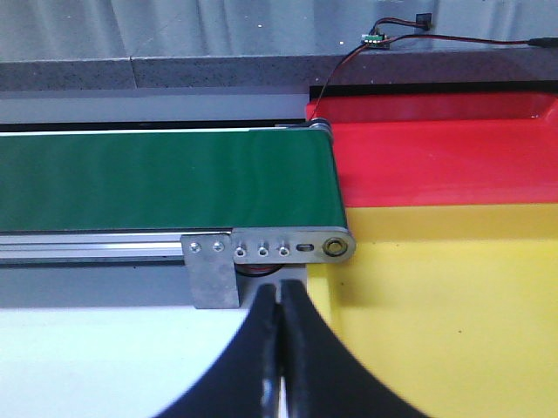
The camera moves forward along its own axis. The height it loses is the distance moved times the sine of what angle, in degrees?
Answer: 36 degrees
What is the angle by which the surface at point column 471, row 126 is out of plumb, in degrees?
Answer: 89 degrees
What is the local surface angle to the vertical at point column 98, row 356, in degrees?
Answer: 90 degrees
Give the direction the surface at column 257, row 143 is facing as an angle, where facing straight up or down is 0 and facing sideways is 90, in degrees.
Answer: 1 degree
